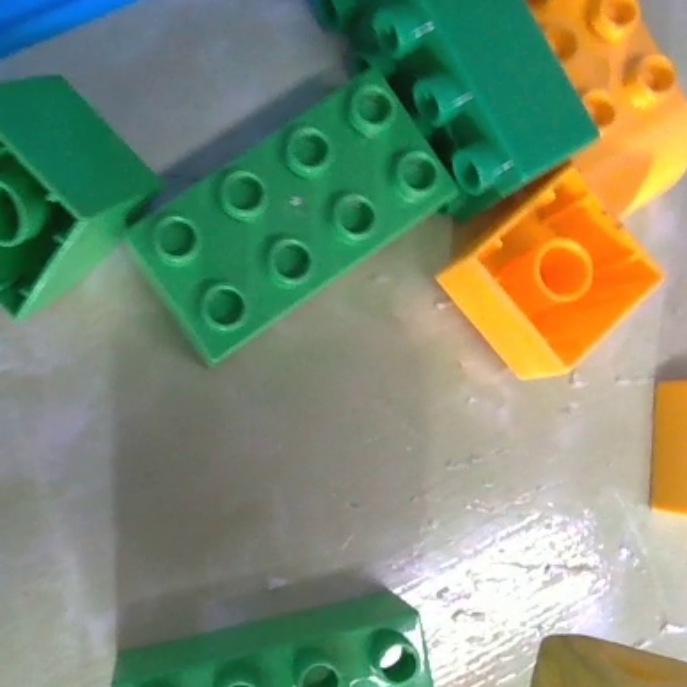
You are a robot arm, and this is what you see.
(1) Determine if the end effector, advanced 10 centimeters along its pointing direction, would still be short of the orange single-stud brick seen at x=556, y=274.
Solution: No
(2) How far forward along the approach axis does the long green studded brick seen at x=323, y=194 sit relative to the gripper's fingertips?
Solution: About 7.5 centimeters
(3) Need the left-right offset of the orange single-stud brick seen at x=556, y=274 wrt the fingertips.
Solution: 6.3 centimeters right
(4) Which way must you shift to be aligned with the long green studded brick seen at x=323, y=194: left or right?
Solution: Right
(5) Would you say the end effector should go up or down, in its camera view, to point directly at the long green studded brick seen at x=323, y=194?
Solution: Up
